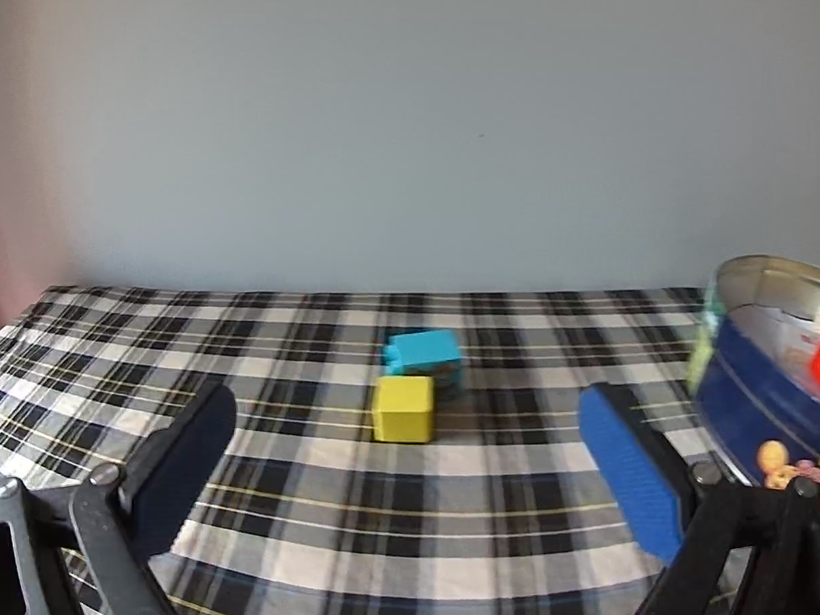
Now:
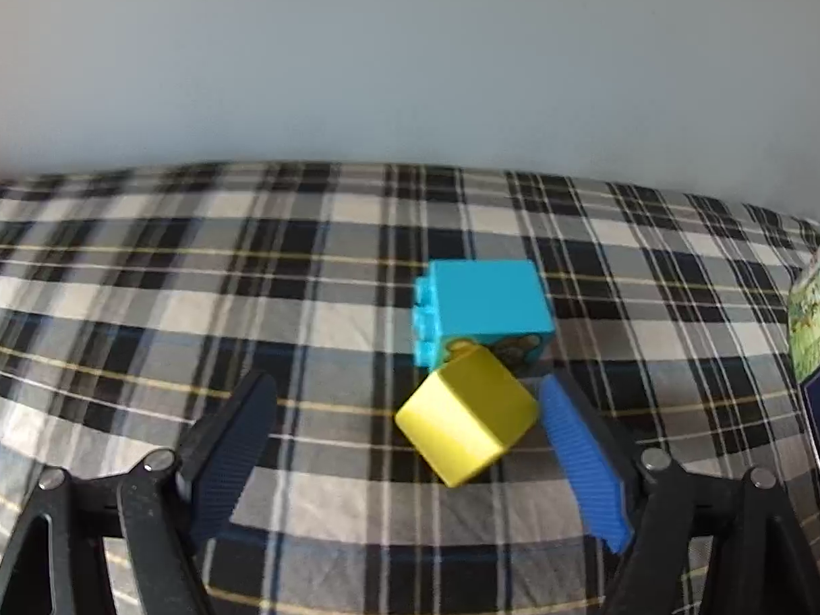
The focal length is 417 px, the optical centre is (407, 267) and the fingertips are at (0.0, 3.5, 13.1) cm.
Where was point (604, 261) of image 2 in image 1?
[523, 337]
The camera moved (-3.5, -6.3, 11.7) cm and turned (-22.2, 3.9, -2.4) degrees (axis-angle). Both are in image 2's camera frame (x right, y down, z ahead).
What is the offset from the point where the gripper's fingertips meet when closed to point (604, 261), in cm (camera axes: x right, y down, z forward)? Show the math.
In image 1: (523, 337)
Lens distortion: too large to triangulate
Depth ≈ 20.2 cm
Right of the camera ≈ 10.4 cm
Down from the camera ≈ -0.3 cm
Offset = (right, down, depth) - fingertips = (10.4, -0.3, 20.2) - (0.0, 3.5, 13.1) = (10.4, -3.8, 7.1) cm
Would the fingertips close on that exact spot? no
